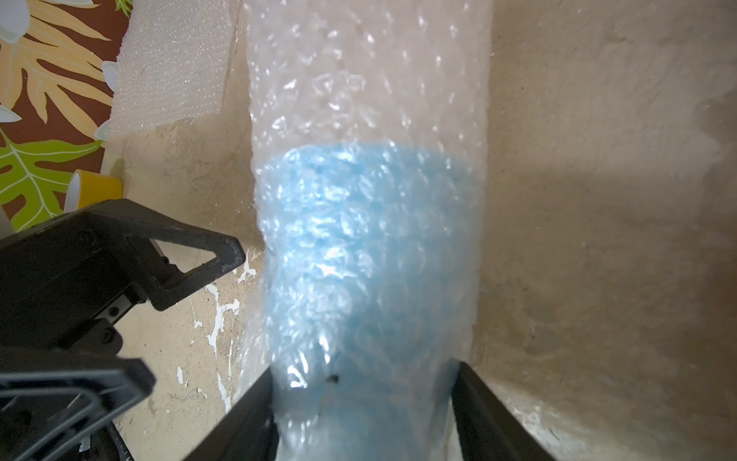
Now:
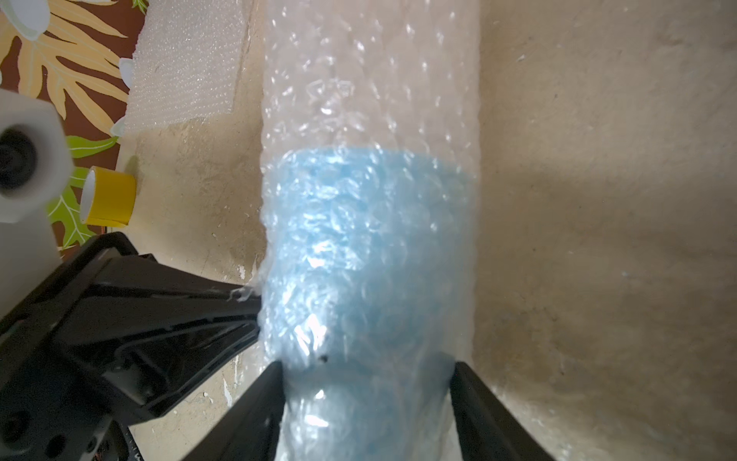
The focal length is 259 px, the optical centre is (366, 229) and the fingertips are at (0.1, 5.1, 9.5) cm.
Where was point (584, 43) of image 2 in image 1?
[545, 41]
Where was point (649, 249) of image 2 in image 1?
[603, 221]
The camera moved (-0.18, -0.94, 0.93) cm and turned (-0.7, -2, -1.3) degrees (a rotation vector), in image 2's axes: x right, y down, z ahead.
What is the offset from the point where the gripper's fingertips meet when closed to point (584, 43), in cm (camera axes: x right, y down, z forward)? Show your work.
Same point in image 1: (545, 41)
Lens distortion: small
Without the rotation = (545, 41) rotated by (0.7, 2, 1.3) degrees = (565, 36)
Disparity in x = 565 - 584 = -19 px
Pixels from centre = 565 - 366 = 199 px
Depth = (focal length × move right - pixels from centre × move ahead) / disparity = (259 × (-0.18) - 199 × 0.93) / (-19) = (-46.62 - 185.07) / (-19) = -231.69 / (-19) = 12.2 cm
Right of the camera ≈ 10.3 cm
Down from the camera ≈ -8.2 cm
Offset = (right, down, depth) - fingertips = (10.3, -8.2, 12.2) - (0.1, 5.1, 9.5) = (10.2, -13.3, 2.7) cm
Between the fingers? no
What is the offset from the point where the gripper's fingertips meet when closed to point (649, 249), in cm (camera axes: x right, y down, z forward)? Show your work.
Same point in image 1: (603, 221)
Lens distortion: small
Without the rotation = (603, 221) rotated by (0.7, 2, 1.3) degrees = (620, 223)
Disparity in x = 620 - 649 = -29 px
Pixels from centre = 620 - 366 = 254 px
Depth = (focal length × move right - pixels from centre × move ahead) / disparity = (259 × (-0.18) - 254 × 0.93) / (-29) = (-46.62 - 236.22) / (-29) = -282.84 / (-29) = 9.8 cm
Right of the camera = (x - centre x) × depth / focal length = (649 - 366) × 9.8 / 259 = 10.7 cm
Down from the camera = (y - centre y) × depth / focal length = (249 - 229) × 9.8 / 259 = 0.8 cm
Offset = (right, down, depth) - fingertips = (10.7, 0.8, 9.8) - (0.1, 5.1, 9.5) = (10.6, -4.3, 0.3) cm
Between the fingers? no
